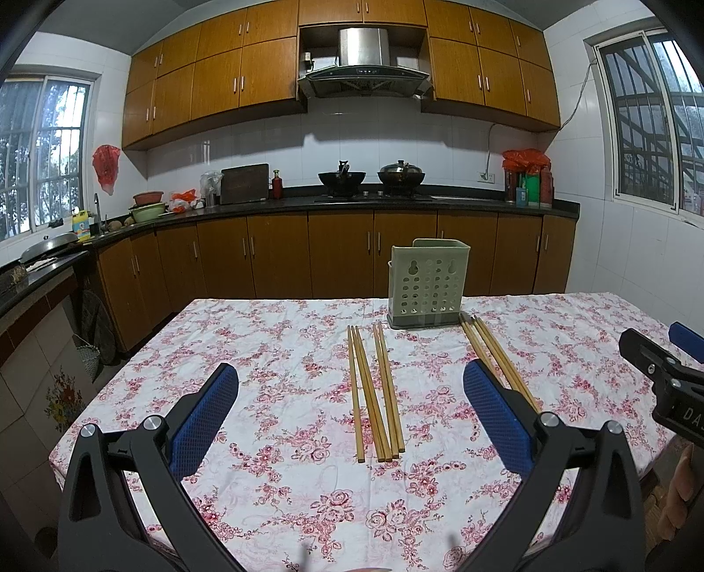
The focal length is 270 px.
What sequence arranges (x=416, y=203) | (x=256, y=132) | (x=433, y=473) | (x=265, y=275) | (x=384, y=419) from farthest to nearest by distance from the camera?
1. (x=256, y=132)
2. (x=265, y=275)
3. (x=416, y=203)
4. (x=384, y=419)
5. (x=433, y=473)

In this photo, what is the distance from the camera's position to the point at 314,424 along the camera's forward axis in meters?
0.271

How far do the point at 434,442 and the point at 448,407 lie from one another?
0.058 meters

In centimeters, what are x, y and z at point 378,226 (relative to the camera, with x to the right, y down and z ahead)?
(15.7, -34.4, 155.0)

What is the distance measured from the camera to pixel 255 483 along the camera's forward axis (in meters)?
0.192

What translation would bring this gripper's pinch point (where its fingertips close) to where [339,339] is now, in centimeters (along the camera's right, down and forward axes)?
(-1.9, 5.4, 30.8)

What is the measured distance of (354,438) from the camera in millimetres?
253

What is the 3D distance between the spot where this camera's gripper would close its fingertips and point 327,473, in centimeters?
16.4

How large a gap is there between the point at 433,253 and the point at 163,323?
2028mm

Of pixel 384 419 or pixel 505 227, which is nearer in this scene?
pixel 384 419

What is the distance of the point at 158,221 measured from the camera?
1571 millimetres

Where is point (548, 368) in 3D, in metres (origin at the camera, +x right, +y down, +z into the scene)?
(0.303, 0.127, 0.323)

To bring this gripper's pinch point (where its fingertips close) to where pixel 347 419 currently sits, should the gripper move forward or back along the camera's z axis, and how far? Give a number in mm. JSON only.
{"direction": "forward", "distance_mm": 149}

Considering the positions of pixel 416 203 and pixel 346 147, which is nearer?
pixel 416 203

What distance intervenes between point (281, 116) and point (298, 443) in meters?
2.233

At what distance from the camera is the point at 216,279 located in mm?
1677

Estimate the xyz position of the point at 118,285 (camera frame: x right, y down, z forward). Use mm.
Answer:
(-1420, -2, 1202)

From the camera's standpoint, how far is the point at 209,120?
61.63 inches

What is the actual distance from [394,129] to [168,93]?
1.855m

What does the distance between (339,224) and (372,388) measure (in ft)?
4.335

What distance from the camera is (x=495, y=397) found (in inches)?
3.30

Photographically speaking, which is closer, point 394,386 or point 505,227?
point 394,386

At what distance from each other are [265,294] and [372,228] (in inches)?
31.54

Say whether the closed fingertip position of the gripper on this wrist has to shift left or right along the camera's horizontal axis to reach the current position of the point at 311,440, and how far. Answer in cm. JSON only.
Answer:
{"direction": "left", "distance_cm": 4.1}

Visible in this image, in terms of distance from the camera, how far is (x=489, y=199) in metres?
1.993

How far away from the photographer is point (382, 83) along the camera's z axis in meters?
1.472

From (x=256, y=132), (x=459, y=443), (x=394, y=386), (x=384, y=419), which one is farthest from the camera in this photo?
(x=256, y=132)
